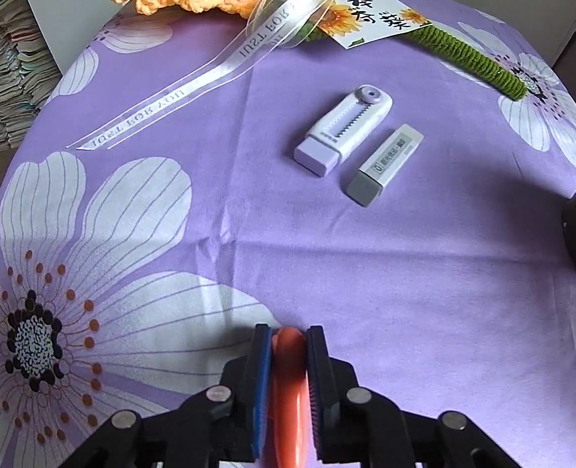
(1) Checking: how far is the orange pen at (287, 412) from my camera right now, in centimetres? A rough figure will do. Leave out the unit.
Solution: 10
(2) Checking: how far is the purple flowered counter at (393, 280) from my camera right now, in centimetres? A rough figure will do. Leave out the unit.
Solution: 14
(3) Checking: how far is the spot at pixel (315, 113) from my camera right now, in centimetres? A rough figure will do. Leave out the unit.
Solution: 18
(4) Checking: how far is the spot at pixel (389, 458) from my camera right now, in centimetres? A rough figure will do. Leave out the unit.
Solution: 5
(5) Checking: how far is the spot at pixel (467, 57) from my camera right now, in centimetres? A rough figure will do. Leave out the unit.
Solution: 21
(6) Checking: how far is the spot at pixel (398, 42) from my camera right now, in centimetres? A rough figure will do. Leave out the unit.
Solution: 23
